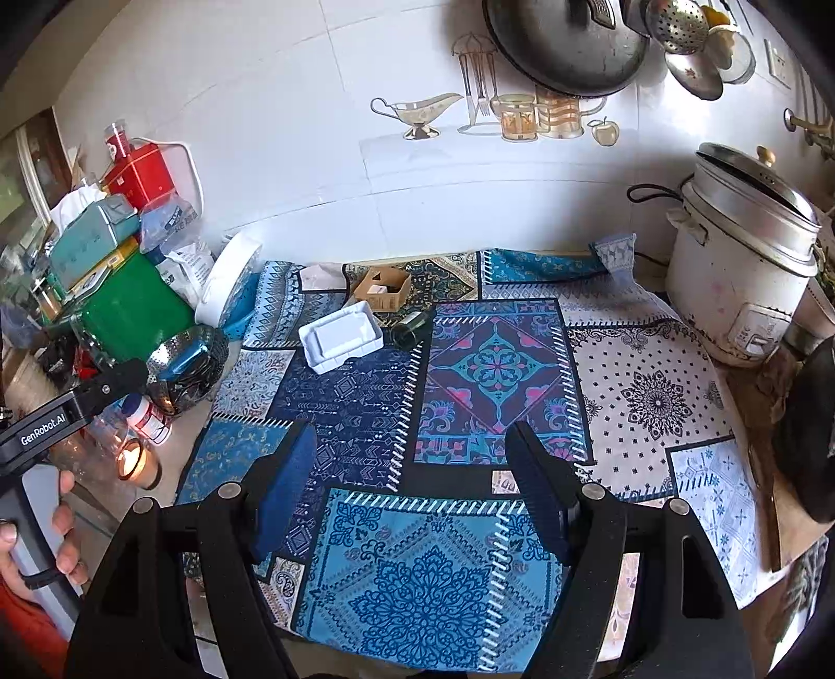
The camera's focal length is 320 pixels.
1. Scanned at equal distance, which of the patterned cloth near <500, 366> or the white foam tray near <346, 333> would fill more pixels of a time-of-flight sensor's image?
The patterned cloth.
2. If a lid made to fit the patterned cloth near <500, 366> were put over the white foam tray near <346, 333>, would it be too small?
No.
